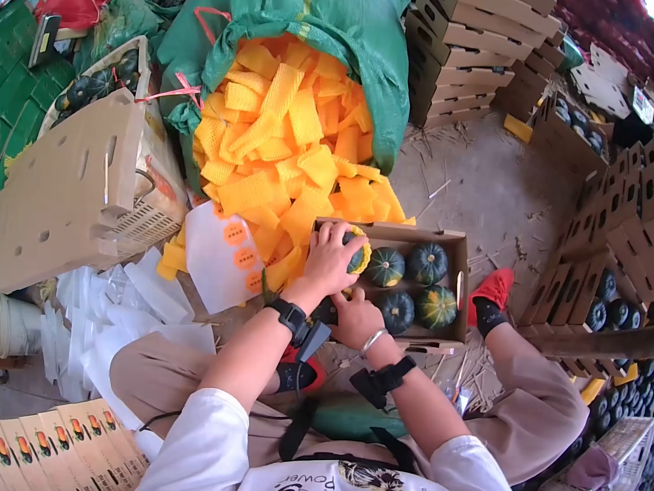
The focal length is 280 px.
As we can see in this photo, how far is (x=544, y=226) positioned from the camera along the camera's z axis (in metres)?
0.73

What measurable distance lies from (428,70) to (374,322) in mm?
681

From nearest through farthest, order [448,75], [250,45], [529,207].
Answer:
[250,45]
[448,75]
[529,207]

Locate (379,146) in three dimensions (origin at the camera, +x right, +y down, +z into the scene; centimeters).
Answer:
(11.6, -21.7, 57.0)

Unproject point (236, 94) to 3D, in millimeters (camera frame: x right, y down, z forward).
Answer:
(-193, -325, 503)

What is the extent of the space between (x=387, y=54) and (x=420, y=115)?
35.6cm

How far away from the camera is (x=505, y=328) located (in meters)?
0.49

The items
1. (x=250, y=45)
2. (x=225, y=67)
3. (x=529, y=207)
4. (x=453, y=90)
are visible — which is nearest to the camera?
(x=225, y=67)

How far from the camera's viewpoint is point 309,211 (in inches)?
23.43

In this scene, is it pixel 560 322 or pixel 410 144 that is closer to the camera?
pixel 560 322

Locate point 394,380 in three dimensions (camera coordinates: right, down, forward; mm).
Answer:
(95, 188, 344)

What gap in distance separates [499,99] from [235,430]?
1.18 m

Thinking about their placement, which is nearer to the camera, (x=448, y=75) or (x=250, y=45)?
(x=250, y=45)

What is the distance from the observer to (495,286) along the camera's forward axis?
600 mm

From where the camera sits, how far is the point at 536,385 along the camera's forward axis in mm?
337

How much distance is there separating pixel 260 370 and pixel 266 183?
15.46 inches

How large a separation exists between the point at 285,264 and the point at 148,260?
0.46m

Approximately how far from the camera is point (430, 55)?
1.903 feet

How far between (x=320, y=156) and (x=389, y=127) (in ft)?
0.54

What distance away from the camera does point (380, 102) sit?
48.8cm

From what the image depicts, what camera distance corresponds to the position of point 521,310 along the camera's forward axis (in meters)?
0.65

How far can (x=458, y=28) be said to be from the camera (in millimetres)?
461

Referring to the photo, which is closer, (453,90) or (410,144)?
(453,90)
